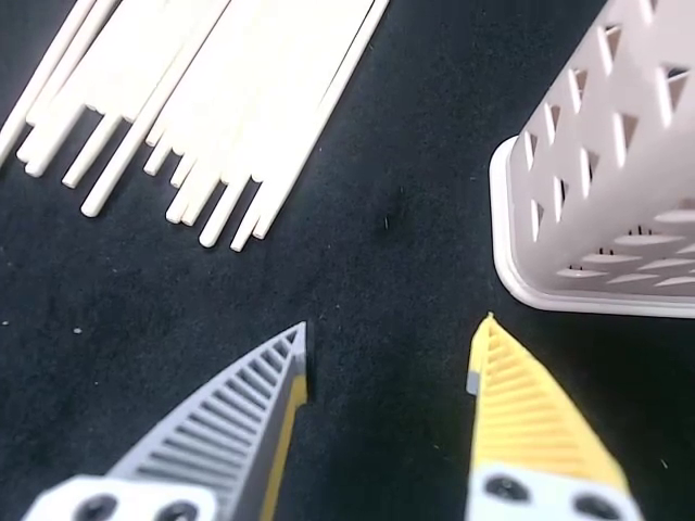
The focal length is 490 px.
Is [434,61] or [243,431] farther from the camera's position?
[434,61]

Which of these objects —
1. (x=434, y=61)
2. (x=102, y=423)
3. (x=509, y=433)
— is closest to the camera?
(x=509, y=433)

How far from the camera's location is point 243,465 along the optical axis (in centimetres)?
8.6

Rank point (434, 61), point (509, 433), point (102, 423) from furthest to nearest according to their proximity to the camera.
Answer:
point (434, 61)
point (102, 423)
point (509, 433)

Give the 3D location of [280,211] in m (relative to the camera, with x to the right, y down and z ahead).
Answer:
(-0.021, -0.016, 0.186)

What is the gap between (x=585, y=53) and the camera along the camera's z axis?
5.39 inches

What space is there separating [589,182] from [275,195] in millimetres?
106

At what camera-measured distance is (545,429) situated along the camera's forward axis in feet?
0.296

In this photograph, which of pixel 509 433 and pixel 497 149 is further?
pixel 497 149

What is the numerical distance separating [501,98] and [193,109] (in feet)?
0.416

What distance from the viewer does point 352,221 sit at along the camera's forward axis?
186 mm

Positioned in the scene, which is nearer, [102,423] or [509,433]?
[509,433]

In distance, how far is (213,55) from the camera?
0.672ft

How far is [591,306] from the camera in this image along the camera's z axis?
6.95 inches

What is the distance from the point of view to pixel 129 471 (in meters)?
0.084

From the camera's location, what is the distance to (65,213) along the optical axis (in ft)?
0.592

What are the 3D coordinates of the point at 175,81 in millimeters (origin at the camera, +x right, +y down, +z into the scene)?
(-65, -69, 200)

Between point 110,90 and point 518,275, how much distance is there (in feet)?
0.564

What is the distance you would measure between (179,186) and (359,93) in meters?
0.082

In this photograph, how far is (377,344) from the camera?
17.2 cm

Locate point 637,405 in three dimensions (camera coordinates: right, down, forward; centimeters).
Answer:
(10.5, 5.2, 17.1)

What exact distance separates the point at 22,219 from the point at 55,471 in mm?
88

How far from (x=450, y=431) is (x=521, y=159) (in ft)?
0.320
